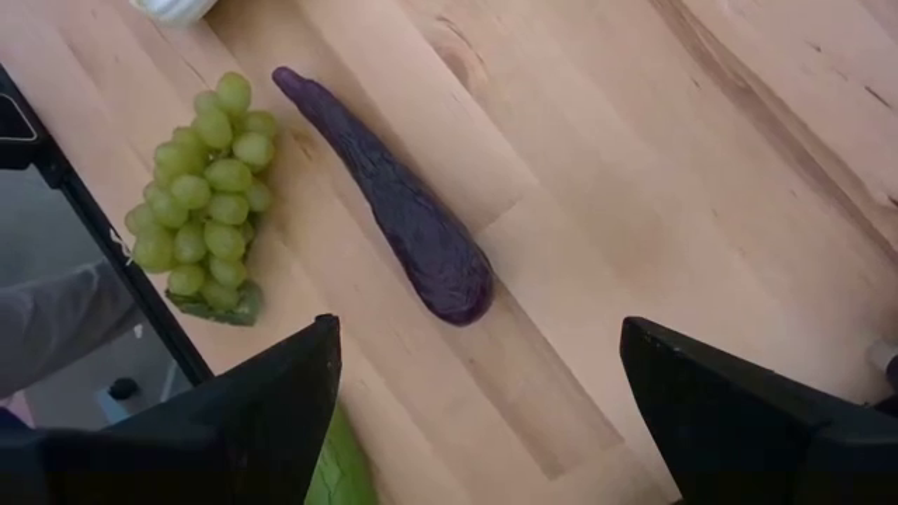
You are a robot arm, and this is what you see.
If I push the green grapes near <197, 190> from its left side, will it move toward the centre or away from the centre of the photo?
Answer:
toward the centre
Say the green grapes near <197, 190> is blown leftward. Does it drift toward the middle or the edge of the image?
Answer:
the edge
